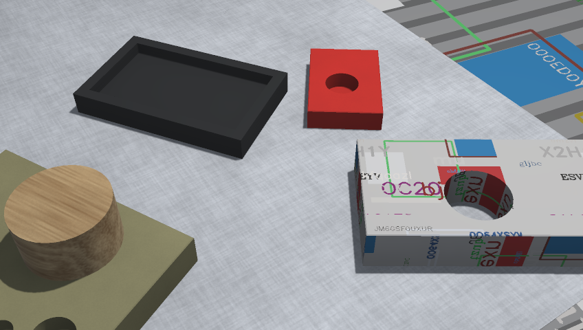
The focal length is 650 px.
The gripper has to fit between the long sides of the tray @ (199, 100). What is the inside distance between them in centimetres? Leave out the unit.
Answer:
5.8
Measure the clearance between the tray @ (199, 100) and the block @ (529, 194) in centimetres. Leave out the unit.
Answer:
6.6
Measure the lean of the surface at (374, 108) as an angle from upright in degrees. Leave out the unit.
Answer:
90
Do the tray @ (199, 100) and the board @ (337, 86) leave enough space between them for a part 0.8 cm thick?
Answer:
yes
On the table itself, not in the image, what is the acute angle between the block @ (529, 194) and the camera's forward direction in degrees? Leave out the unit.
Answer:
90
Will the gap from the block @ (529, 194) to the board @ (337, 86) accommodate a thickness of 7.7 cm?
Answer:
no
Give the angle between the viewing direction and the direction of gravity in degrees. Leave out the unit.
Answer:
46
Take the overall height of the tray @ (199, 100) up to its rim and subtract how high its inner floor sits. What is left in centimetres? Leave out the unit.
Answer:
0.8
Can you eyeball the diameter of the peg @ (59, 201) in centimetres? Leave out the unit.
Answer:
5.0
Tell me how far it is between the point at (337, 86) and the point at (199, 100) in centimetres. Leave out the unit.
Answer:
9.4
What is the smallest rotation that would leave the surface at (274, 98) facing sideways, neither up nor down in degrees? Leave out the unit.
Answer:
1
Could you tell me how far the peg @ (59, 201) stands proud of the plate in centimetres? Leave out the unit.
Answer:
2.9
